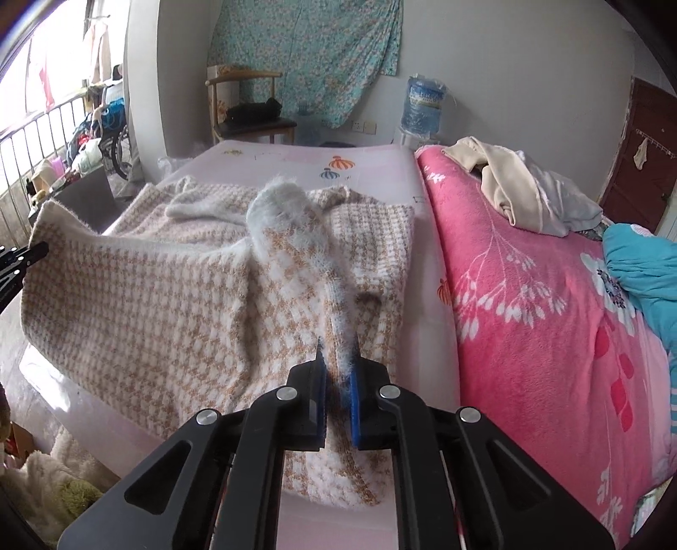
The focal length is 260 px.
Q1. Along the viewing direction, how far away is the point at column 412, row 423, in centimeters? A rough figure will do.
A1. 6

Q2. Camera distance of the pink floral blanket at pixel column 528, row 321, in centimeters? A rough figure will do.
A2. 23

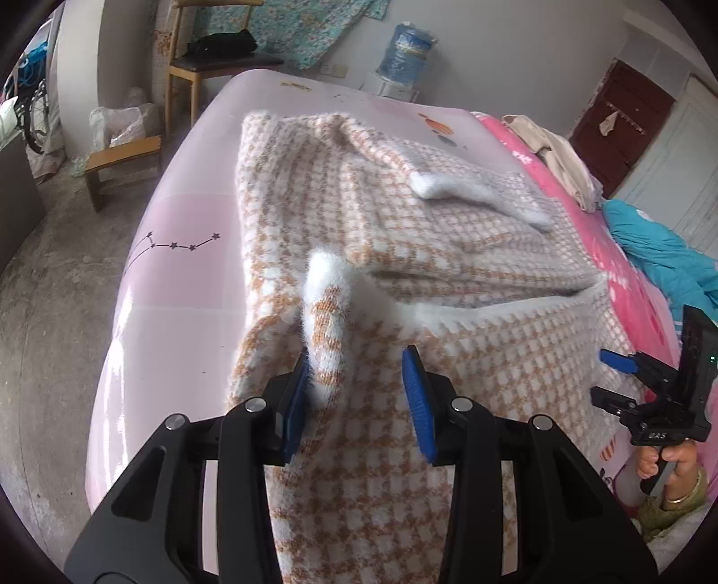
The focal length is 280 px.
Q3. Along the viewing direction, how far away is the pink bed sheet at pixel column 180, row 216, in centimeters? A rough figure will do.
A3. 16

Q4. Camera distance of the large fuzzy tan-and-white checked sweater at pixel column 404, row 234, in centimeters? A rough figure will do.
A4. 17

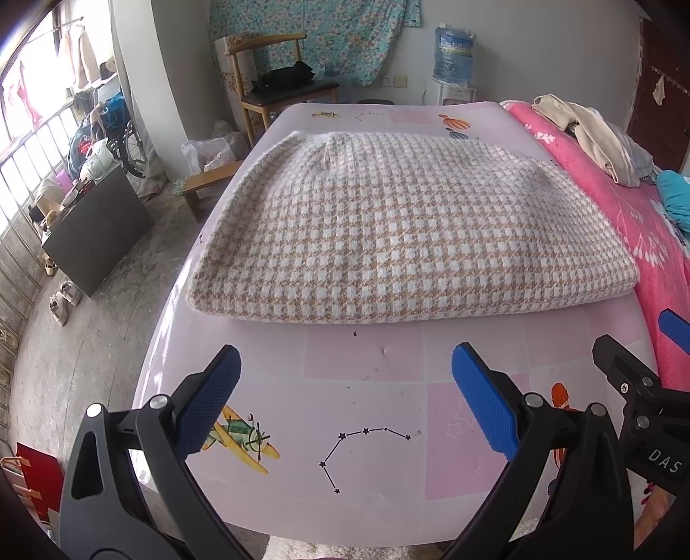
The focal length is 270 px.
Q5. Along the viewing direction, how far away is the point at column 126, row 276, in centimeters? A rough figure will do.
A5. 91

Q6. Camera distance of the folded checked garment at pixel column 410, row 229, in centimeters? A rough figure will do.
A6. 21

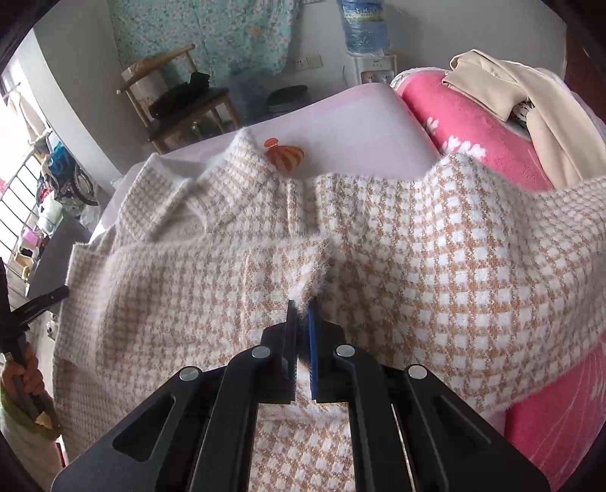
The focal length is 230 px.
Q7. Along the viewing direction, how far away is the pink blanket at pixel column 474, row 125, in centimeters? A rough figure will do.
A7. 17

Q8. Camera distance of the point at column 495, row 298, in centimeters? A rough figure will do.
A8. 8

